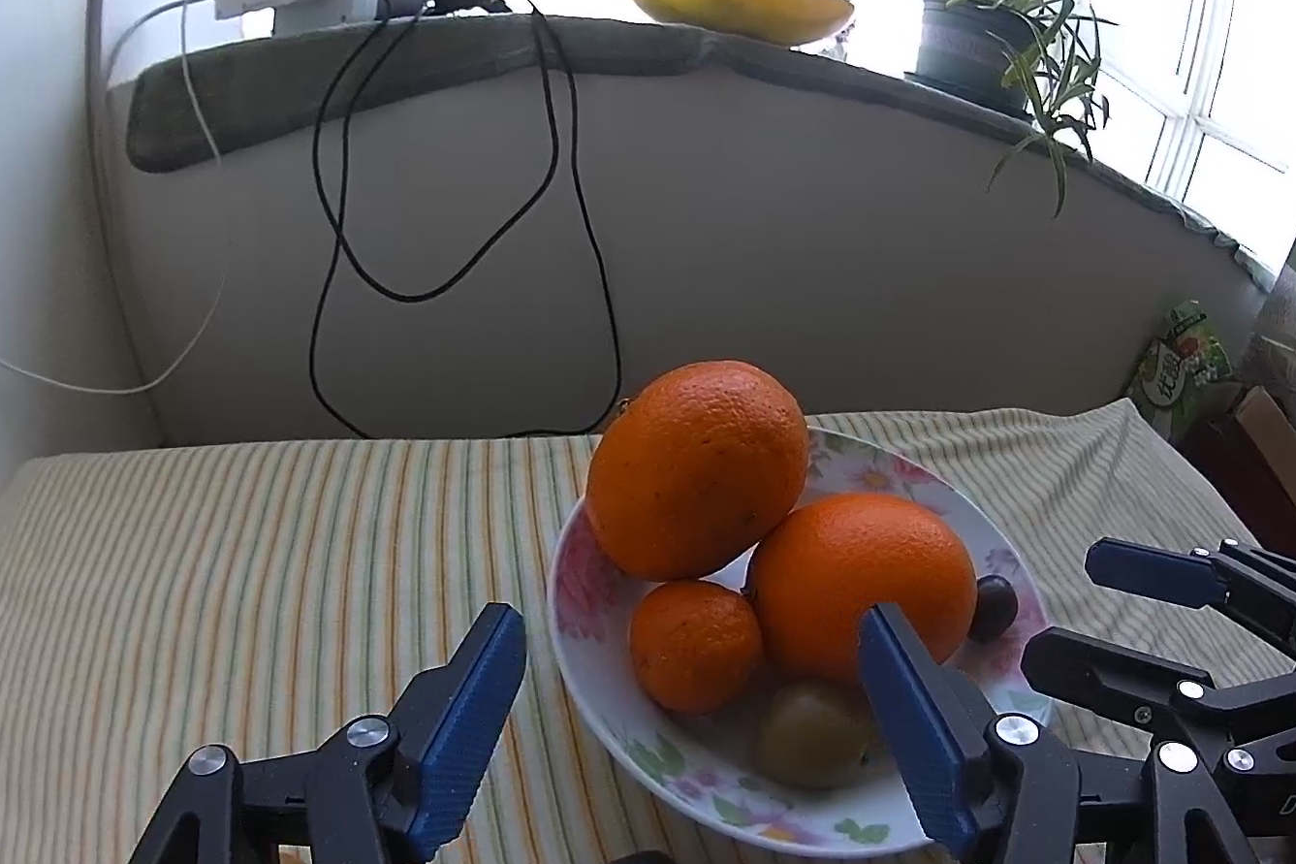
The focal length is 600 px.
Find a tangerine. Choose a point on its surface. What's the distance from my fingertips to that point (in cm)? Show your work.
Where the fingertips would meet: at (691, 613), depth: about 13.1 cm
Tangerine: at (695, 647), depth: about 15.0 cm
Forward = object depth - fingertip depth = 15.0 - 13.1 = 1.9 cm
Right of the fingertips: about 0.1 cm
Down from the fingertips: about 1.5 cm
Total distance = sqrt(forward^2 + right^2 + down^2) = sqrt(1.9^2 + 0.1^2 + 1.5^2) = 2.4 cm
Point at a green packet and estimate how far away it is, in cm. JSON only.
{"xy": [1185, 366], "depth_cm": 59.9}
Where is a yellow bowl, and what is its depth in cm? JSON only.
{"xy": [739, 2], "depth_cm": 32.4}
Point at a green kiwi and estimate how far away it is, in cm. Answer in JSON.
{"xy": [811, 734], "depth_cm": 14.3}
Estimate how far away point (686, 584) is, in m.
0.17
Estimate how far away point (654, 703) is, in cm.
16.3
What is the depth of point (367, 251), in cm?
35.3
